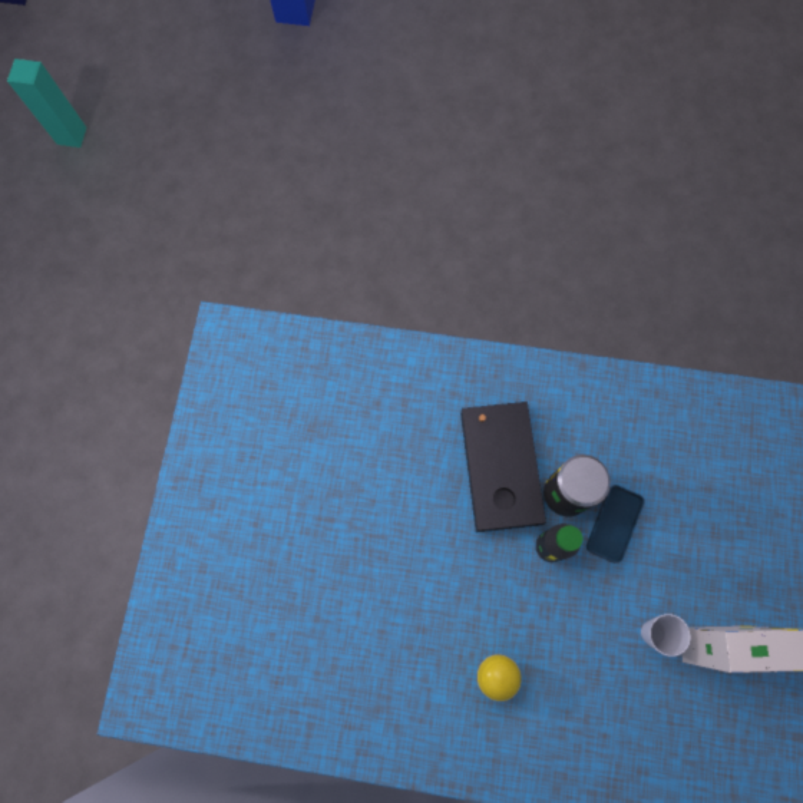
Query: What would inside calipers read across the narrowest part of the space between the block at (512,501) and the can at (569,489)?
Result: 0.3 in
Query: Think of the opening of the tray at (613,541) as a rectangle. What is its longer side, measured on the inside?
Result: 3.8 in
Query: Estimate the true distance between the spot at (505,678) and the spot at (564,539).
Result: 7.8 in
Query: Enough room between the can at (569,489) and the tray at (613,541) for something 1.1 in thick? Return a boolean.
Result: False
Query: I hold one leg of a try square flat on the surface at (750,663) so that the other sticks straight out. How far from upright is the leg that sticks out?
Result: 1 deg
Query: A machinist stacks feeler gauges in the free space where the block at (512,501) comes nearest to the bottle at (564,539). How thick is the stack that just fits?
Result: 0.4 in
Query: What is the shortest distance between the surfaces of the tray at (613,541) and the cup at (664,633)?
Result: 3.2 in
